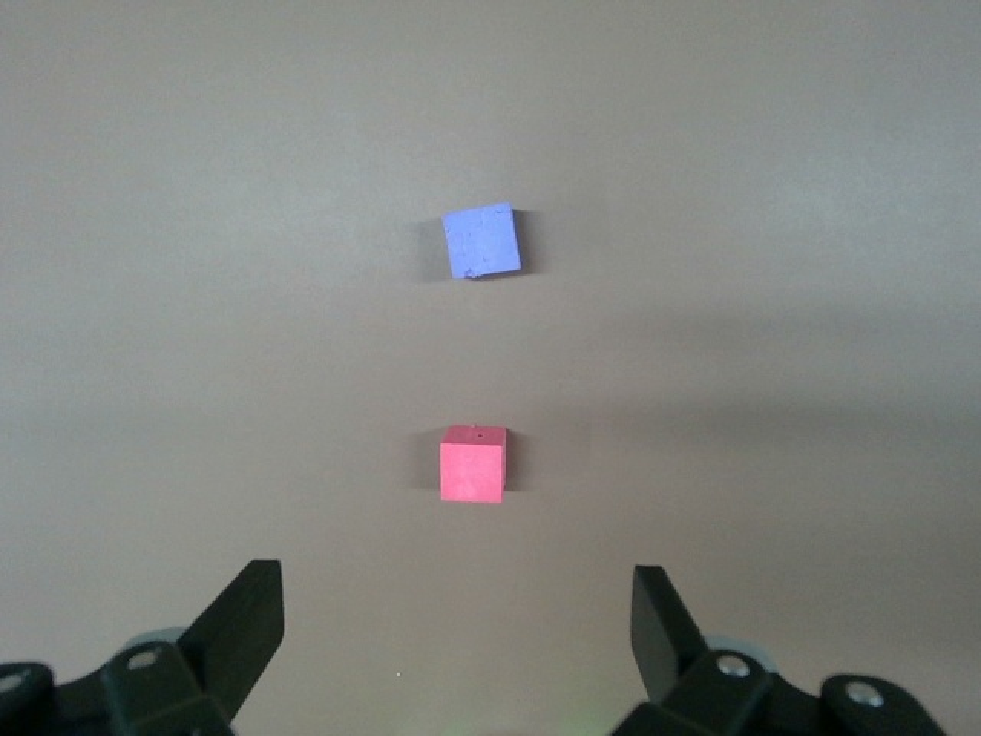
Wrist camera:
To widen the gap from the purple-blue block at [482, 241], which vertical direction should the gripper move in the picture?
Down
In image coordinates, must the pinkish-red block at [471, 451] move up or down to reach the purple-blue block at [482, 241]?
Up
